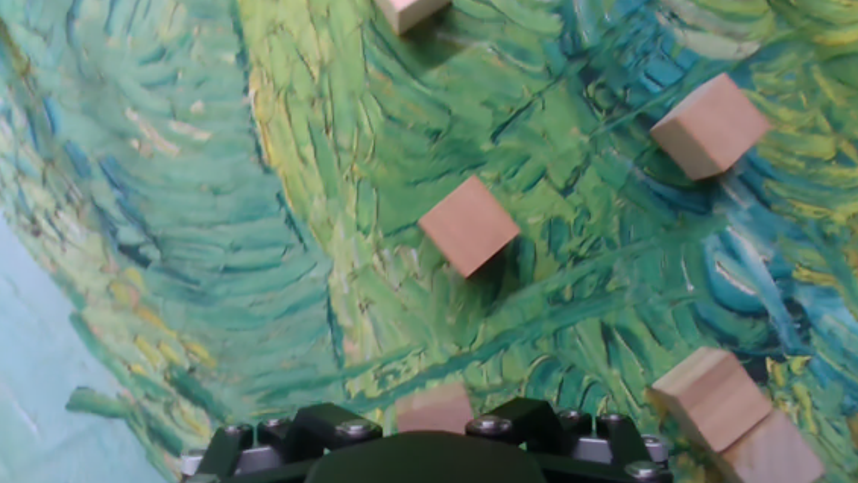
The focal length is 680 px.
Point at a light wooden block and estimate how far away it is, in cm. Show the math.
Position in the image: (709, 394)
Edge pixels: (680, 423), (745, 372)
Span in pixels = sqrt((745 - 680)^2 + (423 - 372)^2) = 83 px
Physical span ≈ 3.3 cm
Distance = focal length * physical span / span in pixels = 680 * 3.3 / 83 = 27.0 cm
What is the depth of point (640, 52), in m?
0.314
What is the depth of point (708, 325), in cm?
30.8
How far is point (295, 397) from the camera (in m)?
0.295
